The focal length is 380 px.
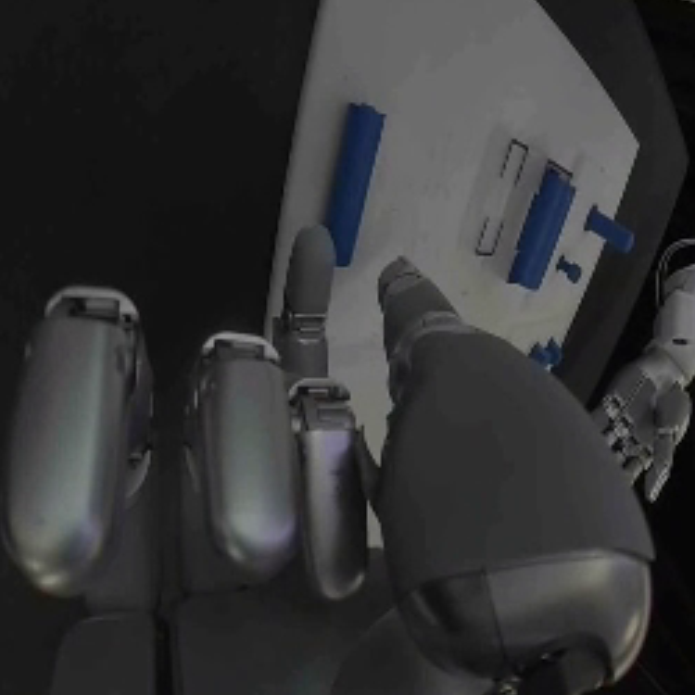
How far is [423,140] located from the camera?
0.156 metres

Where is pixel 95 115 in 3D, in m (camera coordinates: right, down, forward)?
(-0.077, -0.056, 0.090)

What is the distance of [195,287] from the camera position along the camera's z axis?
135 millimetres

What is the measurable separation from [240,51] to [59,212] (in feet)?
0.237

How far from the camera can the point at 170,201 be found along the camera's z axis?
0.116m

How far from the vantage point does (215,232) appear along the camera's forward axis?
12.9cm

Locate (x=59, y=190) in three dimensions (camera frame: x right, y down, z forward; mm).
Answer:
(-91, -39, 93)

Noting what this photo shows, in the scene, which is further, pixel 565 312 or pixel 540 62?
pixel 565 312

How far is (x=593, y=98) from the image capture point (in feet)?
0.716

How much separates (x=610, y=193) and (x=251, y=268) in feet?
1.151

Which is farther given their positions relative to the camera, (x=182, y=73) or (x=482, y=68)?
(x=482, y=68)

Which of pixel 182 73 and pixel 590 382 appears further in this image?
pixel 590 382

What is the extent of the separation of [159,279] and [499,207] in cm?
17.5

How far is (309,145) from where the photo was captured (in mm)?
128

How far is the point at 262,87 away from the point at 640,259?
646 mm

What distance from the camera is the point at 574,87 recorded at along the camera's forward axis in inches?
7.84

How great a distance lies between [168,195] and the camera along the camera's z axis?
11.4cm

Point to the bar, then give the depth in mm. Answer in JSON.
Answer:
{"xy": [360, 176], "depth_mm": 129}
